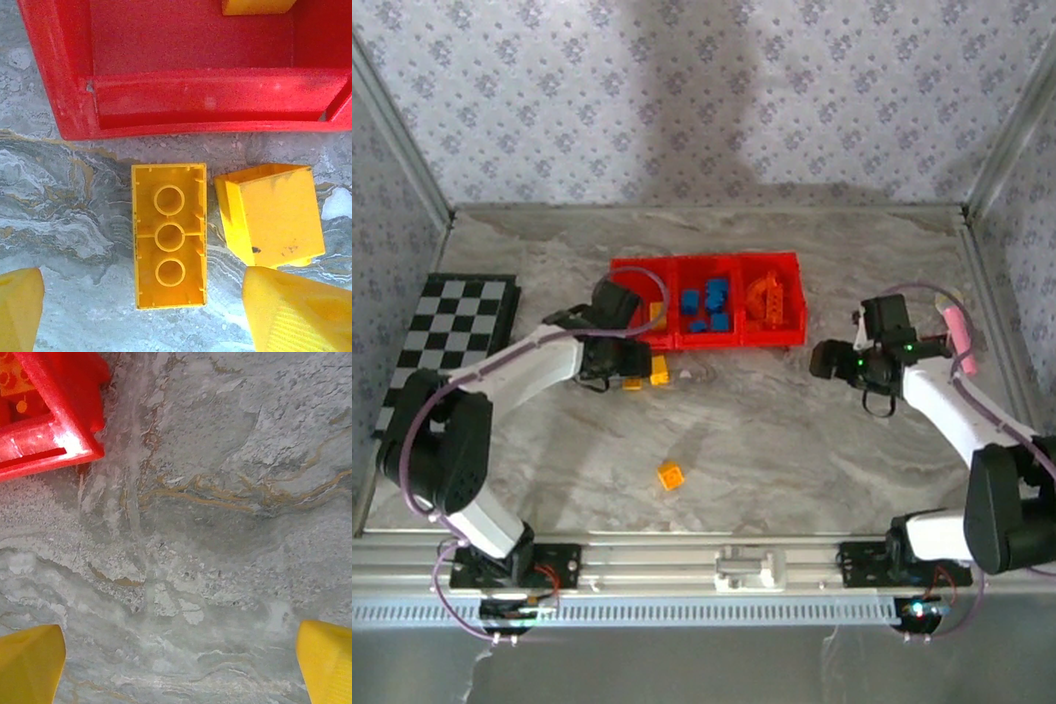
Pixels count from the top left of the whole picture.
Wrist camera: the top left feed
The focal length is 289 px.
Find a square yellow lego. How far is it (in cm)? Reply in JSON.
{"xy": [269, 214], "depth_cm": 11.6}
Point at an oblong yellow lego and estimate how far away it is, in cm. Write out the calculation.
Location: (168, 235)
Edges: (168, 164), (173, 307)
Size in pixels = √((173 − 168)² + (307 − 164)²) = 143 px
True size ≈ 6.3 cm
Distance from the camera = focal length × true size / size in pixels = 289 × 6.3 / 143 = 12.7 cm
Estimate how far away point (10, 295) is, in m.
0.073
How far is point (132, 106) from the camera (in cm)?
10.0
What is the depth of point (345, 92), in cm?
10.1
